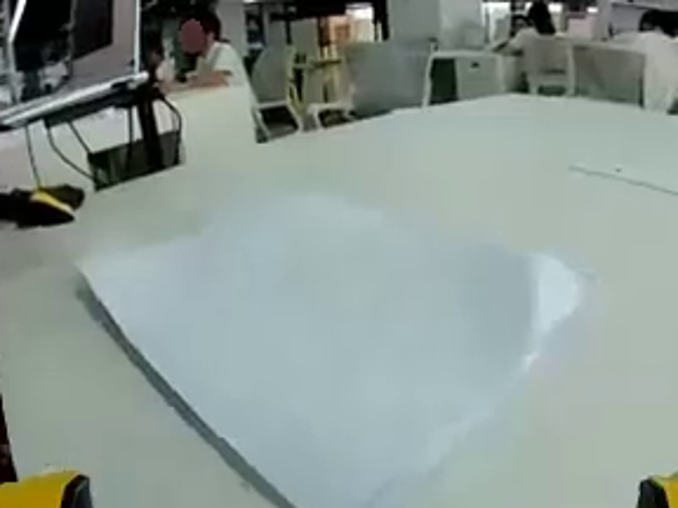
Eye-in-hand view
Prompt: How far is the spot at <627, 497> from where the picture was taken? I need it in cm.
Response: 14.0 centimetres

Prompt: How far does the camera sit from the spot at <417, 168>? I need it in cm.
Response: 56.7 centimetres

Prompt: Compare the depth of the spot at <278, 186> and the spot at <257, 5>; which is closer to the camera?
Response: the spot at <278, 186>

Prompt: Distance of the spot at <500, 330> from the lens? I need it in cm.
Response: 25.0 centimetres

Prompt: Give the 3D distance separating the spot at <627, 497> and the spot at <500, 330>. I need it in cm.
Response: 12.1 centimetres

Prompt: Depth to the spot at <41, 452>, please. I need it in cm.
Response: 19.0 centimetres

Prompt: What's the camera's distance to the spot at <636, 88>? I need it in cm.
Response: 193.9 centimetres

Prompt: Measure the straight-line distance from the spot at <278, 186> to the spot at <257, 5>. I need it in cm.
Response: 577.6 centimetres

